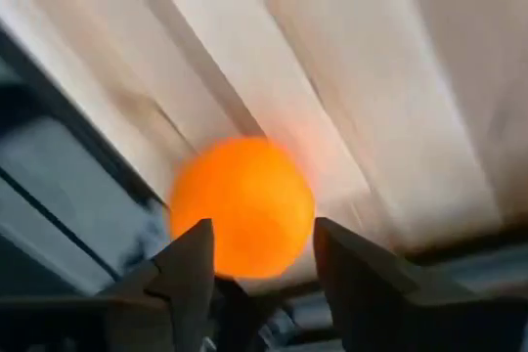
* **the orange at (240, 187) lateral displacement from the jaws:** Left 1 cm
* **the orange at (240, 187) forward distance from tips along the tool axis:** 4 cm
